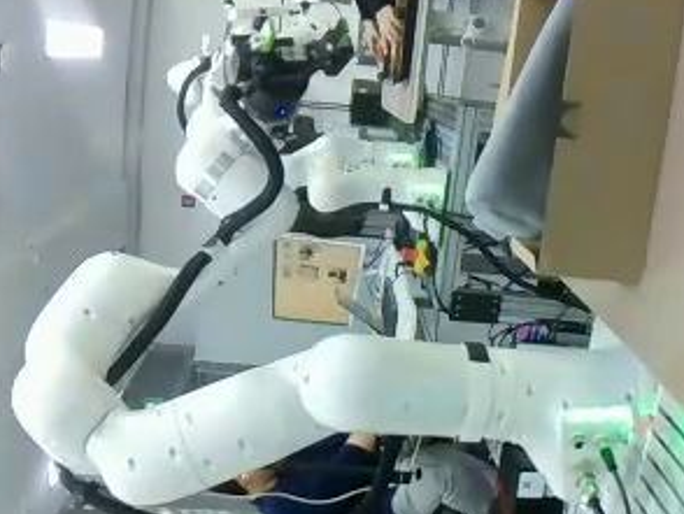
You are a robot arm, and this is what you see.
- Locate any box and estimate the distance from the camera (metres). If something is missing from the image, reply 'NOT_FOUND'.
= <610, 124>, 0.590 m
